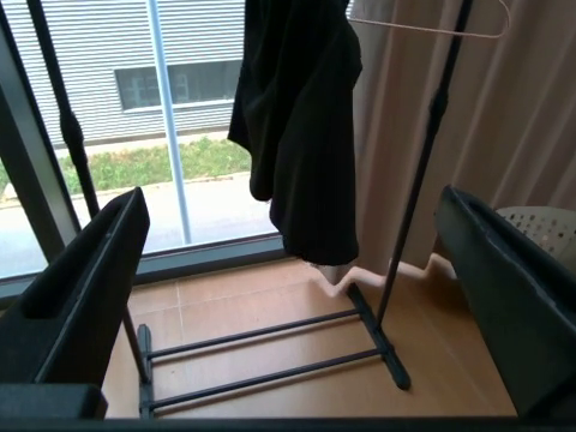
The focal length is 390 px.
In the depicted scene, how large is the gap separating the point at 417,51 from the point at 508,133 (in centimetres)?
44.0

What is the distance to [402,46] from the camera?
3.344 ft

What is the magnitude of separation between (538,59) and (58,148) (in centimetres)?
140.3

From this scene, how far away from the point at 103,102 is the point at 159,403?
33.95 inches

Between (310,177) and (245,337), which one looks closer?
(310,177)

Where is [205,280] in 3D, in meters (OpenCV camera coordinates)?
(-0.308, 0.237, 1.442)

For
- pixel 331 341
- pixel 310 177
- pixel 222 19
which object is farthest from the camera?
pixel 331 341

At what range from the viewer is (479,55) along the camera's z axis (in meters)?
1.061

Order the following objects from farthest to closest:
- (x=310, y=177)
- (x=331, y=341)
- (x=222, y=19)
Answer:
(x=331, y=341) > (x=222, y=19) > (x=310, y=177)

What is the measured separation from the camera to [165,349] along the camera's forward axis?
3.923ft

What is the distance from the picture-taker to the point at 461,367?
123.0cm

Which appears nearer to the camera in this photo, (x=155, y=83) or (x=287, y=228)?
(x=287, y=228)

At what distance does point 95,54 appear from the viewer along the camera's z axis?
101.8cm

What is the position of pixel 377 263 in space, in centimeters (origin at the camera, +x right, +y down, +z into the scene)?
(31.7, 16.9, 143.4)

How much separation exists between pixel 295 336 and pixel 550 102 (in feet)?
3.449

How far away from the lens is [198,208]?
142.0 cm

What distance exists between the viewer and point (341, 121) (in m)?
0.554

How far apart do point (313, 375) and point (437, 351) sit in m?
0.412

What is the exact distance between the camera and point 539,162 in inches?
52.21

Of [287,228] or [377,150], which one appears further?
[377,150]

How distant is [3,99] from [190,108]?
1.618 ft

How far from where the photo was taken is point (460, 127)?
117.6cm

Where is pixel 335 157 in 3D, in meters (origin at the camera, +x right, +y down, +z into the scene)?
(0.067, -0.084, 0.571)
